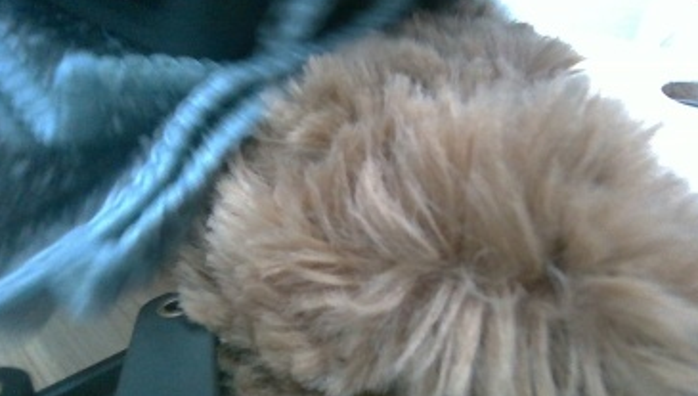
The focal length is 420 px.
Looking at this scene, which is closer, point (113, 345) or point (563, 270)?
point (563, 270)

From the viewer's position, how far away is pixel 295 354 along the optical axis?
0.218 ft

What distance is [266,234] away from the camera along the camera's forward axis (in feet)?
0.236

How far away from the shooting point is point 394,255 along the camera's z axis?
0.212 feet

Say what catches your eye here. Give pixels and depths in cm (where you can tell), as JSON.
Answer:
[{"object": "plush toy", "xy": [492, 264], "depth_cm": 6.2}, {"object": "grey cloth", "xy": [79, 169]}]

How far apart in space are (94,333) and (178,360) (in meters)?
0.112

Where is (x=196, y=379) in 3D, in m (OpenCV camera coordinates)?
(-0.024, 0.029, 0.065)

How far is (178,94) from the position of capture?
87mm

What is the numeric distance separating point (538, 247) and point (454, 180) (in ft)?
0.052

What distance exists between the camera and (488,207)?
0.062 m

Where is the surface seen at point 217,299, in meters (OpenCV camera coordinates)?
(-0.025, 0.019, 0.078)

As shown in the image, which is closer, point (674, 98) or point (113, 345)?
point (113, 345)

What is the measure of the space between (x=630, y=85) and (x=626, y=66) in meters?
0.041

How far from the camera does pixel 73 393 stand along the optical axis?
70mm

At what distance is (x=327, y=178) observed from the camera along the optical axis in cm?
7.1

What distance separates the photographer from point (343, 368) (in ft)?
0.207

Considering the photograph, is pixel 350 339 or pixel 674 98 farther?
pixel 674 98

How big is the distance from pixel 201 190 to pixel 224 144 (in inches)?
0.40
